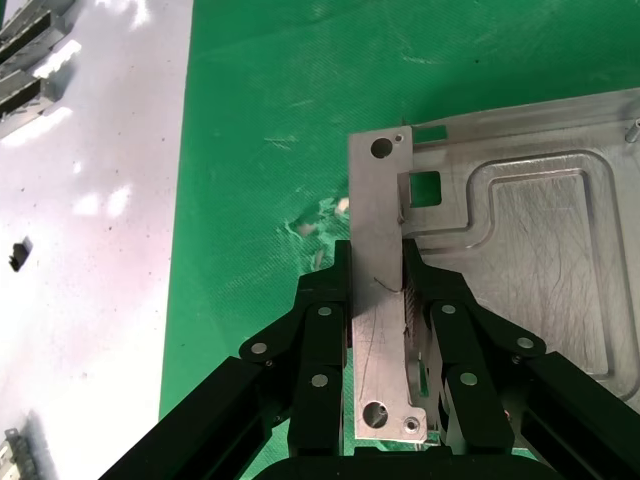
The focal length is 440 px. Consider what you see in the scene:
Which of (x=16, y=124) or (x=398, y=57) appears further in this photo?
(x=16, y=124)

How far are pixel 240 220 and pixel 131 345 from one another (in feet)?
0.722

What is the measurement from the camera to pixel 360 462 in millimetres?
71

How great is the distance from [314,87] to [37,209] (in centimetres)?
40.8

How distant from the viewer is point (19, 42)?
55.6cm

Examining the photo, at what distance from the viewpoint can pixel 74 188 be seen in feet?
1.559

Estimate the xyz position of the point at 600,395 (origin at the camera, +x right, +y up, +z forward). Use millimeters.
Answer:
(58, -32, 85)

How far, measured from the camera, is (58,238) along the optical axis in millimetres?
472

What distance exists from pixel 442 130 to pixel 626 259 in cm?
9.0

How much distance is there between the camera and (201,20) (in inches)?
11.60

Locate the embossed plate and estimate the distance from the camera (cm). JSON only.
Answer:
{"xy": [546, 260], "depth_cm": 16.8}

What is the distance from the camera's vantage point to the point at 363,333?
0.154 meters

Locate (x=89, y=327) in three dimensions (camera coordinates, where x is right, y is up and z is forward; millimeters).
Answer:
(-218, -84, 425)

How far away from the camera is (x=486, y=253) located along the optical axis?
0.583 ft

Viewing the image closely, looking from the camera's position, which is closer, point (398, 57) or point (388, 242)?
point (388, 242)

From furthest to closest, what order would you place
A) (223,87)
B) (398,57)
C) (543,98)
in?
(223,87), (398,57), (543,98)

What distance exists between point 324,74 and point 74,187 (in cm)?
35.5

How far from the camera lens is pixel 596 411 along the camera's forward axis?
0.269ft
